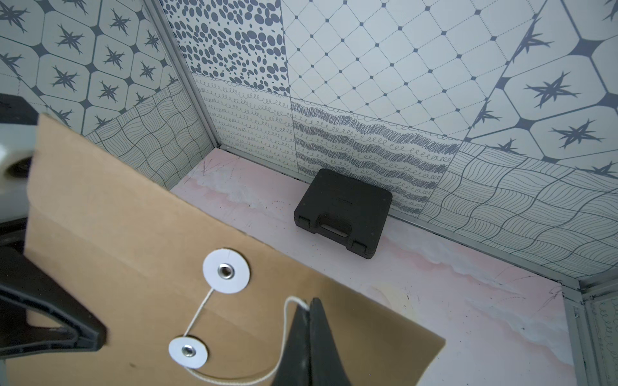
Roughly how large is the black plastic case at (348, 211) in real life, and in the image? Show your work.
Actual size ≈ 22.5 cm
Edge pixels: (306, 192), (382, 227)
Size in pixels = √((382 − 306)² + (227 − 192)²) = 84 px
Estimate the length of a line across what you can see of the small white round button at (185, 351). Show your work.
Actual size ≈ 2.4 cm
Edge pixels: (168, 347), (207, 356)
Size in pixels = √((207 − 168)² + (356 − 347)²) = 40 px
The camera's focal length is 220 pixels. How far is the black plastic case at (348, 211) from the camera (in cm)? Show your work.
Distance from the camera = focal length × actual size ÷ size in pixels = 220 × 22.5 ÷ 84 = 58.9 cm
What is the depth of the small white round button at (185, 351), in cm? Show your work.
Distance from the camera = focal length × actual size ÷ size in pixels = 220 × 2.4 ÷ 40 = 13.2 cm
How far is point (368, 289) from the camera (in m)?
0.53
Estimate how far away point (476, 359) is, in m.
0.44
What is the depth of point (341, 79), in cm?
47.8
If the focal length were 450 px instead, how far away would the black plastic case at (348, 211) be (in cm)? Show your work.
Distance from the camera = focal length × actual size ÷ size in pixels = 450 × 22.5 ÷ 84 = 120.5 cm
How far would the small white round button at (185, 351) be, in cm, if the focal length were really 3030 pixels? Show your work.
Distance from the camera = focal length × actual size ÷ size in pixels = 3030 × 2.4 ÷ 40 = 181.8 cm
